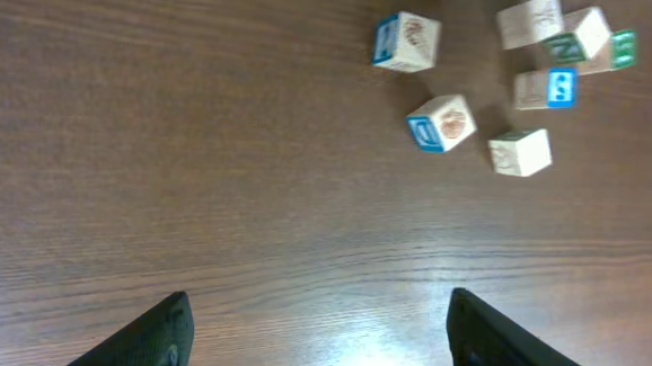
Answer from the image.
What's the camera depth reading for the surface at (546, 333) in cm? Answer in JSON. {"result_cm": 37}
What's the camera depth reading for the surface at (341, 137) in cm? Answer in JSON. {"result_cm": 26}
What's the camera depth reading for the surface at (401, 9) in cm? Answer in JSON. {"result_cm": 26}
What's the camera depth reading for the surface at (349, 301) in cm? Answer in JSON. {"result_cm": 28}
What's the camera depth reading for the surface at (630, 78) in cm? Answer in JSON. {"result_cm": 37}
